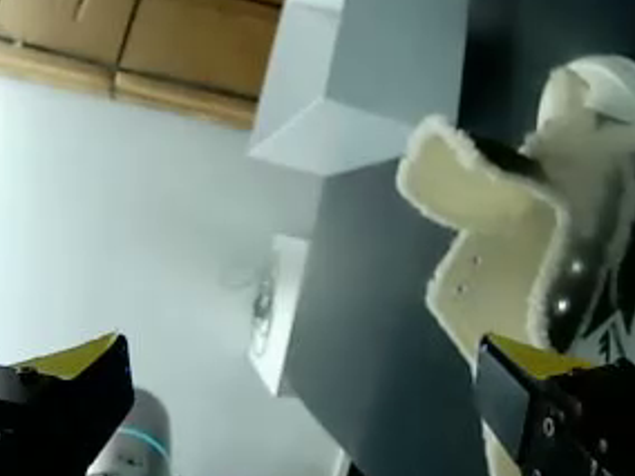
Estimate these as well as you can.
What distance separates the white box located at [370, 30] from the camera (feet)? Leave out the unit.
1.3
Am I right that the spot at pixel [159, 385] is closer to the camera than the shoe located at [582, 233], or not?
no
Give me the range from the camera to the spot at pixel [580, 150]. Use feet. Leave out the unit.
0.6
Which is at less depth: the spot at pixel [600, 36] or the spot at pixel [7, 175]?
spot at pixel [600, 36]
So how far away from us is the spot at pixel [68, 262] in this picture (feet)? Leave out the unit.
4.6
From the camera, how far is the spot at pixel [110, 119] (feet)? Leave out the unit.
4.7
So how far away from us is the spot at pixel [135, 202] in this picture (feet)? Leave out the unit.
4.8
